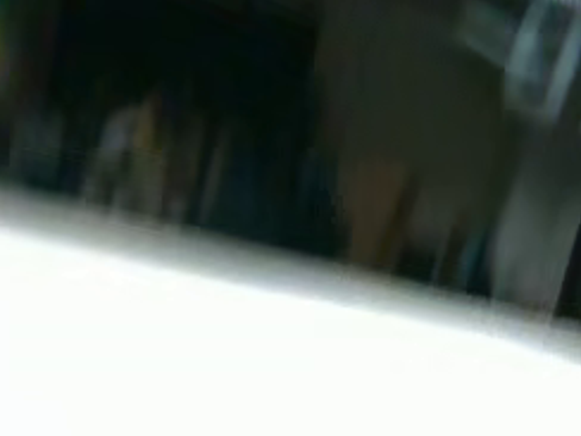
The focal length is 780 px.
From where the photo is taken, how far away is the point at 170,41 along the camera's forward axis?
0.722m

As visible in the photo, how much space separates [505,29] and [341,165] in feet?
0.633

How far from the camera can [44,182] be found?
724 millimetres

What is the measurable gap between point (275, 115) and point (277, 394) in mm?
255

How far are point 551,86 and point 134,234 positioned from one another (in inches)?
15.95

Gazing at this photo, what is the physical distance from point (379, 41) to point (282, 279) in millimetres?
235

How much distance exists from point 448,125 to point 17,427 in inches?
19.03

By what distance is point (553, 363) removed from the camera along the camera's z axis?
27.43 inches

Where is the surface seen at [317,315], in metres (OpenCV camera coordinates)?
(0.025, 0.089, 0.700)

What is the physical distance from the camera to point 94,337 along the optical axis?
703 millimetres

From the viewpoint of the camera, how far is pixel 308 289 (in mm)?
712

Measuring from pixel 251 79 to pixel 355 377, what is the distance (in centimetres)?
28.9

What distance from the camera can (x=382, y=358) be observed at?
2.293 feet

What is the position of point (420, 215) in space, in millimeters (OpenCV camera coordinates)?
(120, -1, 712)

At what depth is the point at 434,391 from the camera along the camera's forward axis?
2.290 ft

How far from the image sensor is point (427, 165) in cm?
71.3

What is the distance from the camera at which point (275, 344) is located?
27.58 inches

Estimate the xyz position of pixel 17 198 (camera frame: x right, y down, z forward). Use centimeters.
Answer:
(-25.2, -1.7, 72.3)
